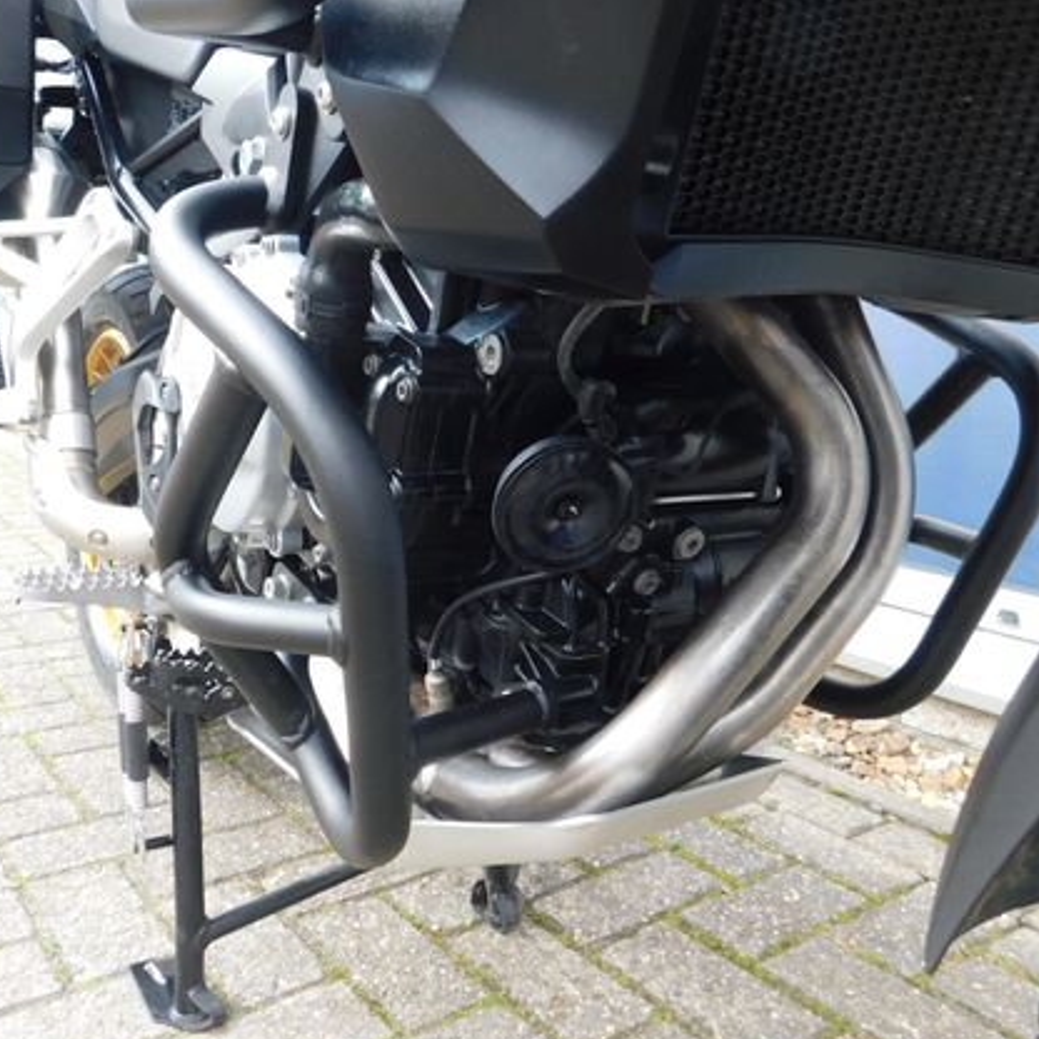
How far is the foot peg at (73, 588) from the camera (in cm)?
91.5
